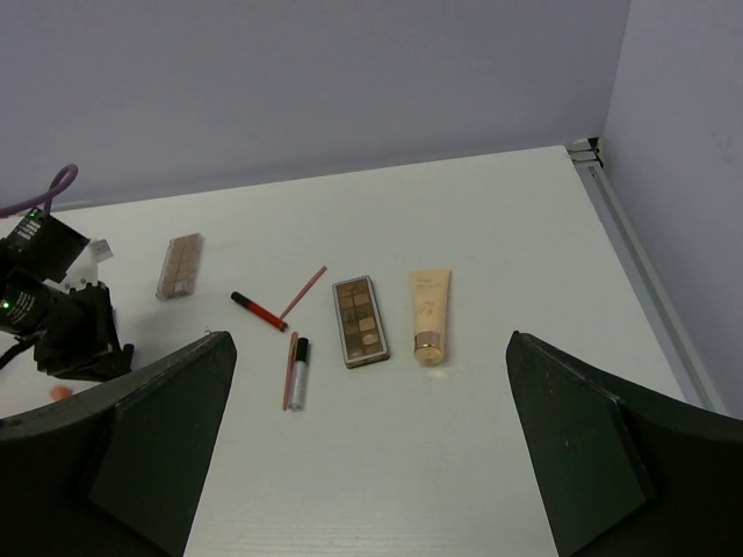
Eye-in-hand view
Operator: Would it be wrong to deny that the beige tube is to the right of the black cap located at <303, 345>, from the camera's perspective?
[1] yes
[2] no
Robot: 1
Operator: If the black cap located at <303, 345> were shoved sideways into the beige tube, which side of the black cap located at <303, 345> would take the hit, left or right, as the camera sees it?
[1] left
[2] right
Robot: 2
